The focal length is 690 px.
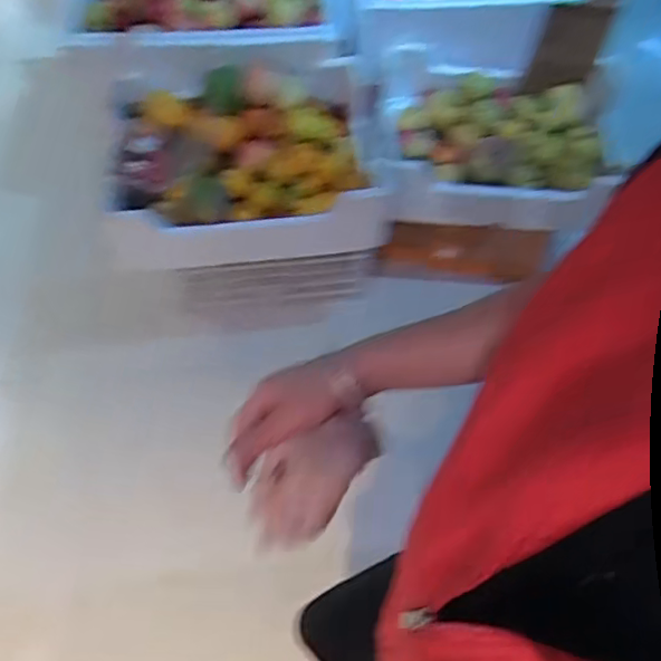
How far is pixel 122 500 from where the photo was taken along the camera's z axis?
5.227ft

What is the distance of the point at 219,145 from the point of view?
4.597ft

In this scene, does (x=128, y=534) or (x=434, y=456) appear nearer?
(x=434, y=456)

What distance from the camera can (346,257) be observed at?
150.5 centimetres

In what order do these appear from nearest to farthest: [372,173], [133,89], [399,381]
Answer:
[399,381] → [372,173] → [133,89]

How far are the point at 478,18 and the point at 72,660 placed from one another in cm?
144.0

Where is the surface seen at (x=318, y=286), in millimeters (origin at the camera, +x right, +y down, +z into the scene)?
(-27, -102, 1613)

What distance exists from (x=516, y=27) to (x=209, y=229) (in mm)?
715

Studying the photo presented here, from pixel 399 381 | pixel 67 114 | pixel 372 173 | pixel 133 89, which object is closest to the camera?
pixel 399 381

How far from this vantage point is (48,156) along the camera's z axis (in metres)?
1.796

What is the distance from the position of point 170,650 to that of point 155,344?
649mm

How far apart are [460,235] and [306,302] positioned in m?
0.384

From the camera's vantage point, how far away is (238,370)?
1645mm

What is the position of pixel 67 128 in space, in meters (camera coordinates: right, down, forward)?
(-0.641, -0.491, 1.692)

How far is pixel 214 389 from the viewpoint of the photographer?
1.656m

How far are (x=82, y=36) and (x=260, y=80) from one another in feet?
1.209

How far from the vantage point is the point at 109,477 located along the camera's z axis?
160.6 centimetres

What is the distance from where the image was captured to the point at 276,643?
1324 mm

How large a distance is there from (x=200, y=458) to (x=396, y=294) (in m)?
0.606

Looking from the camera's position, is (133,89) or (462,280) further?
(462,280)

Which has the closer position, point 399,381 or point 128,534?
point 399,381

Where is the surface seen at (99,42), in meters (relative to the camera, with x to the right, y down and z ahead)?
(-0.466, -0.582, 1.404)

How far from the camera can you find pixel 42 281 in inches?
57.97
